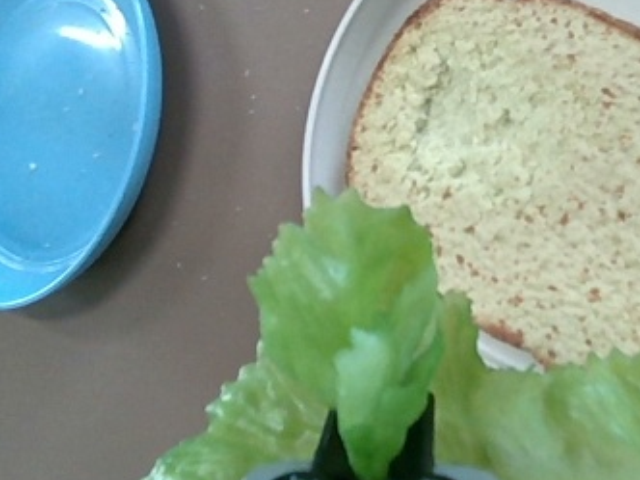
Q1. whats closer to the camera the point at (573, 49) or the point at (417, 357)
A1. the point at (417, 357)

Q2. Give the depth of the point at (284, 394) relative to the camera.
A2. 6.0in

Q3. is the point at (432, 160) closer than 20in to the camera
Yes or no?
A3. yes

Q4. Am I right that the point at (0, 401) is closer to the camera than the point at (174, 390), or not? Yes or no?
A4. no

